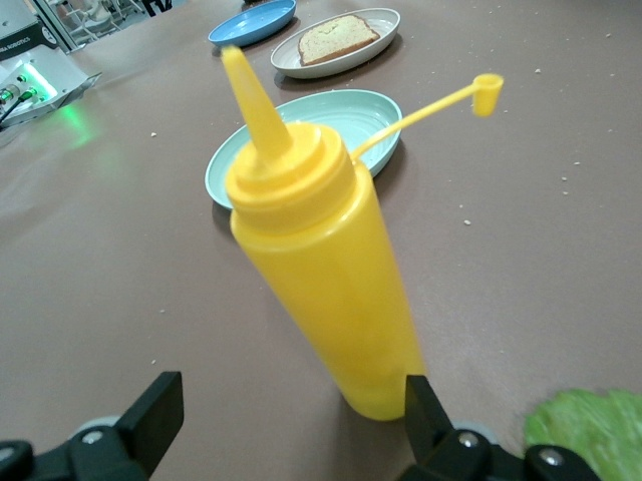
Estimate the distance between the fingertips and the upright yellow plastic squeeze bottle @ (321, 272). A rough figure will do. 0.07 m
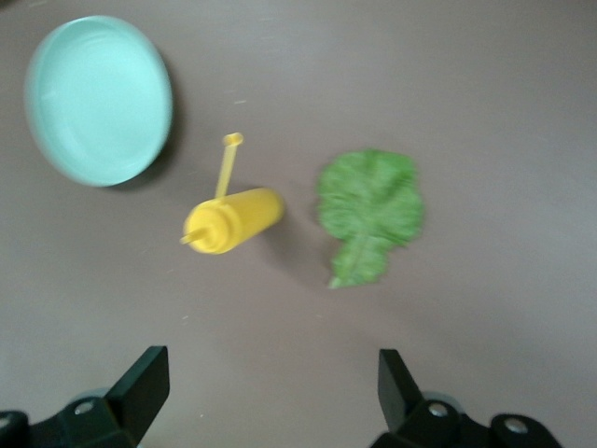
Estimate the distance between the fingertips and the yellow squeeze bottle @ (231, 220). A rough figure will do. 0.17 m
